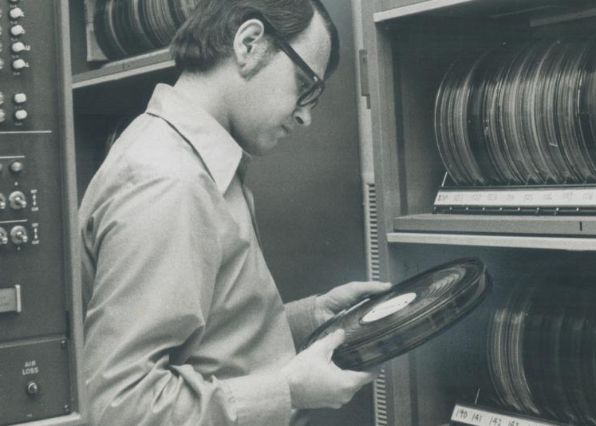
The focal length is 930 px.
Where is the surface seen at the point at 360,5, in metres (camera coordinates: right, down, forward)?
(0.15, -0.51, 2.26)

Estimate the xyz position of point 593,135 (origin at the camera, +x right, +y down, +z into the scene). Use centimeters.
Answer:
(49, -13, 157)

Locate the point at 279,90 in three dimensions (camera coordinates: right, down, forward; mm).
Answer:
(-31, -205, 1554)

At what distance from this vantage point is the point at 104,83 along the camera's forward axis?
2469 millimetres

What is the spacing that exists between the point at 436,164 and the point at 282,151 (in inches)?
15.3

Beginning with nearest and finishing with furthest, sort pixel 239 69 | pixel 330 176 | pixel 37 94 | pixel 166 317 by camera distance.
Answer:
pixel 37 94
pixel 166 317
pixel 239 69
pixel 330 176

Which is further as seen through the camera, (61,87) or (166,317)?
(166,317)

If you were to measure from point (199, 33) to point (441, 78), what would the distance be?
552 millimetres

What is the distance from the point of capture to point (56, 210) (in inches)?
38.8

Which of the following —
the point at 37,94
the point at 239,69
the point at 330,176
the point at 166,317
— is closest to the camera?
the point at 37,94

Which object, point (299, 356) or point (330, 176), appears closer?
point (299, 356)

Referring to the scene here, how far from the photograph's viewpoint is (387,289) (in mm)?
1743

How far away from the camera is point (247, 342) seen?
1.45 m

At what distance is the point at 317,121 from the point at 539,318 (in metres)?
0.73

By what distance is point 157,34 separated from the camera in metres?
2.50

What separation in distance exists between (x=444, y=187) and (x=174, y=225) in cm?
70

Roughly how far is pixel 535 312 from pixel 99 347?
0.80 m

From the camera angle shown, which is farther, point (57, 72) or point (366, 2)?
point (366, 2)

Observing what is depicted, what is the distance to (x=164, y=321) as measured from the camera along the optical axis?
50.1 inches

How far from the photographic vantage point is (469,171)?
5.88ft

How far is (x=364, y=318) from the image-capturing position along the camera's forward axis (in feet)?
5.02

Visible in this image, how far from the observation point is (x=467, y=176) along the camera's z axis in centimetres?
180

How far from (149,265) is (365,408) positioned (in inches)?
42.4
